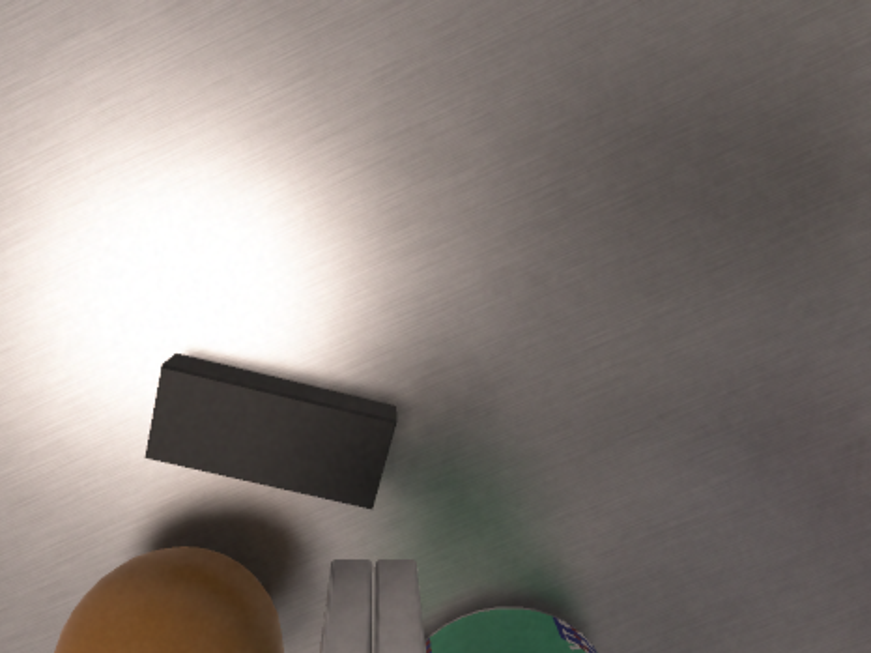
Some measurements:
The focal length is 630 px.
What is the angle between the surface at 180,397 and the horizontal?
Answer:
Approx. 0 deg
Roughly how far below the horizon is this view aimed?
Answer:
Approx. 77 deg
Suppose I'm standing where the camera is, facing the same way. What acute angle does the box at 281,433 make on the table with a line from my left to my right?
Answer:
Approx. 16 deg
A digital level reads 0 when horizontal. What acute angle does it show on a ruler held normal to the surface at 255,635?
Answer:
Approx. 15 deg
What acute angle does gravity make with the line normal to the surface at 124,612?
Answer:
Approx. 63 deg
